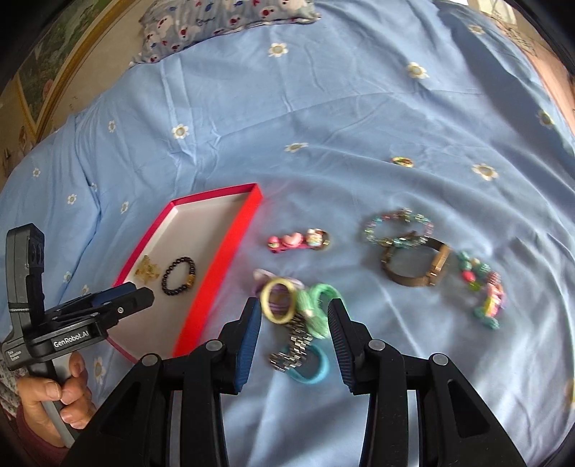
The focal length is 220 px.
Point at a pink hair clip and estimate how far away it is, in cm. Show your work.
Location: (316, 239)
Edges: (268, 242), (329, 238)
Apparent span = sqrt((329 - 268)^2 + (242 - 238)^2) = 61 px
Real span: about 6.7 cm
Depth = focal length * real span / apparent span = 220 * 6.7 / 61 = 24.2 cm
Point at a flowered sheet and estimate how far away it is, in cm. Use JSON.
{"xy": [308, 112], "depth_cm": 41.1}
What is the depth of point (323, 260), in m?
0.221
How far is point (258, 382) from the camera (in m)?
0.151
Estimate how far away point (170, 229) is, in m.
0.369
